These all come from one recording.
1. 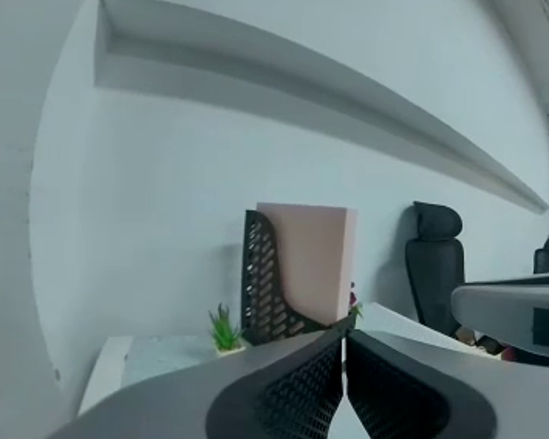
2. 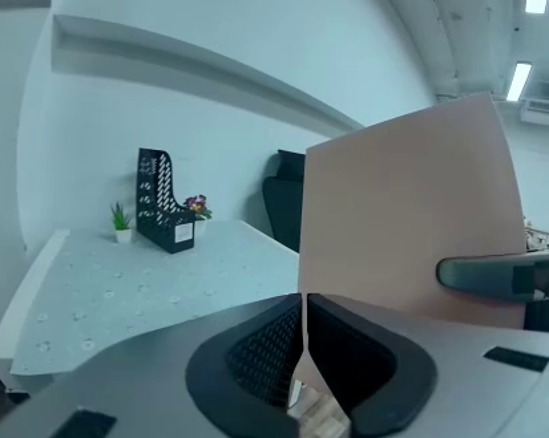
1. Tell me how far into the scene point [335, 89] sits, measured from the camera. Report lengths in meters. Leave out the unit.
1.091
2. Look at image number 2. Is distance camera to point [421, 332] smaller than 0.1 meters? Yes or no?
Yes
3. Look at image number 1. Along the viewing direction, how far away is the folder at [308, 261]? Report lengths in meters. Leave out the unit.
0.422
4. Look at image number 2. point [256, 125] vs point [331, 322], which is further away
point [256, 125]
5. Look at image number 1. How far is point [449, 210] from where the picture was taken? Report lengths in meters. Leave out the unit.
0.873
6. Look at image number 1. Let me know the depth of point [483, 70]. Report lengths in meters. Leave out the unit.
0.895
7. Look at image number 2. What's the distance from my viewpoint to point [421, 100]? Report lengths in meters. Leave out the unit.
2.182
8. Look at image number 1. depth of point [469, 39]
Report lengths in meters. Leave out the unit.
0.840
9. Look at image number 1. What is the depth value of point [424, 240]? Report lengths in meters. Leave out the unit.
0.796
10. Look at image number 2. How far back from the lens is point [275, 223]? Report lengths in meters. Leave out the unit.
1.071
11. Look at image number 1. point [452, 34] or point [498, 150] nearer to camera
point [452, 34]
